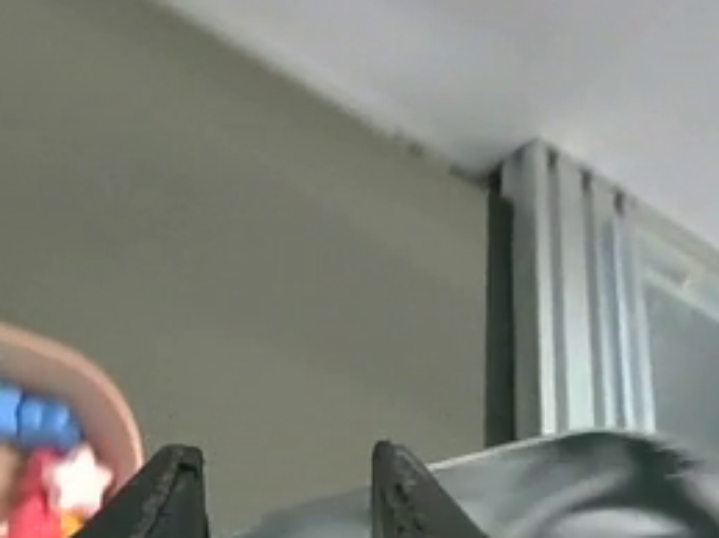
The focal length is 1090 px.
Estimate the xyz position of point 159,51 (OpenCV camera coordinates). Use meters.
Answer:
(-0.093, -0.100, 0.502)

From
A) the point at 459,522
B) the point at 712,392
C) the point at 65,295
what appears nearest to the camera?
the point at 459,522

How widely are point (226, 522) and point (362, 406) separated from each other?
9.8 cm

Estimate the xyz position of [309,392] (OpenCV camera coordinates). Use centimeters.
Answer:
(-2.2, 5.4, 47.3)

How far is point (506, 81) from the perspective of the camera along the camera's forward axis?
2.071 feet

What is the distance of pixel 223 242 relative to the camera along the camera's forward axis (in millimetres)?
478

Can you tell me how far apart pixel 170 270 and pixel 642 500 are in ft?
1.028

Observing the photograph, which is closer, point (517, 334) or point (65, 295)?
point (65, 295)

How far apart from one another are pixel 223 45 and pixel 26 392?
9.09 inches

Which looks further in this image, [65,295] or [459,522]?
[65,295]

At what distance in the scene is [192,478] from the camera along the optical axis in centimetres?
12.8

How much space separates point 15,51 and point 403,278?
0.706 ft

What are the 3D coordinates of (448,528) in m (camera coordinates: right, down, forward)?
(0.009, 0.026, 0.110)

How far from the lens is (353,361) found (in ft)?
1.637

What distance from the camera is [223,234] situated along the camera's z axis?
0.479 meters

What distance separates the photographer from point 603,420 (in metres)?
0.598

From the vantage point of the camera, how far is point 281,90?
547 mm

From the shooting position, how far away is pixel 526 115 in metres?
0.653

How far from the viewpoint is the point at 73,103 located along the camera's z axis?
0.455 m

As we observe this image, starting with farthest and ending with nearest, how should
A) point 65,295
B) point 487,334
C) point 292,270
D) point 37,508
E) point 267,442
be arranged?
1. point 487,334
2. point 292,270
3. point 267,442
4. point 65,295
5. point 37,508

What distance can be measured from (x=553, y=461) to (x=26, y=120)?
328 mm

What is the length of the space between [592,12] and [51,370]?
0.365 metres

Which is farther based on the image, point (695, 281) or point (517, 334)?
point (695, 281)
